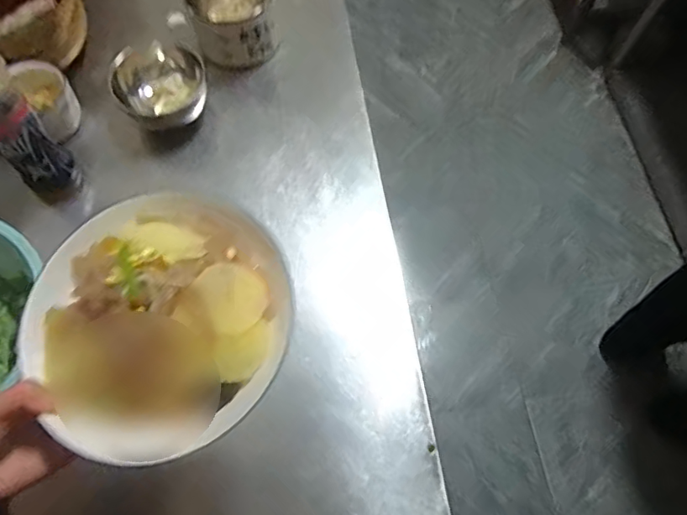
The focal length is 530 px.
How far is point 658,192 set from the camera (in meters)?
1.648

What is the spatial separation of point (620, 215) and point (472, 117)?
56.3cm

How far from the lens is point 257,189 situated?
73.3 centimetres

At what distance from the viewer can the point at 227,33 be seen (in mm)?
760

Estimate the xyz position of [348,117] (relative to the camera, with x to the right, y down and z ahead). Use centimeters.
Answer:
(0.7, -20.6, 77.9)

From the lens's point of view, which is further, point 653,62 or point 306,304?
point 653,62

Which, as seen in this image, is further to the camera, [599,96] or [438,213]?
[599,96]

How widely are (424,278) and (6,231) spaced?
1.098 metres

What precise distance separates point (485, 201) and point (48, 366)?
1457 mm

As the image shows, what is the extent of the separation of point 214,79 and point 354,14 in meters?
1.326

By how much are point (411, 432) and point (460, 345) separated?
2.926ft

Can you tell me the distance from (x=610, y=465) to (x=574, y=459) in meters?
0.085

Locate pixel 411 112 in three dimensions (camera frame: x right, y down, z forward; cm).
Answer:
(22.6, -48.5, 176.9)

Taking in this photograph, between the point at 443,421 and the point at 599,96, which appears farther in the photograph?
the point at 599,96

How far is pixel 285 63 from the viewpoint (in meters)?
0.818

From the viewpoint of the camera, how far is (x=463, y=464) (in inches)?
52.41

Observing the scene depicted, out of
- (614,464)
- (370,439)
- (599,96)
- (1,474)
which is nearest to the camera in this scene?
(1,474)

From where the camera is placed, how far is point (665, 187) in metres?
1.632

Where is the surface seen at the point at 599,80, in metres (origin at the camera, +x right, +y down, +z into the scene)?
(0.876, -0.608, 1.810)

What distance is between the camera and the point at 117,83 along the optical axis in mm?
708

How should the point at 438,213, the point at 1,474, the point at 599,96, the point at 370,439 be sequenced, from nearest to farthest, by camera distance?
the point at 1,474 < the point at 370,439 < the point at 438,213 < the point at 599,96

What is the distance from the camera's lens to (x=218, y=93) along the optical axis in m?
0.798

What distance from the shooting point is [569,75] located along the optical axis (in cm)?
182.8
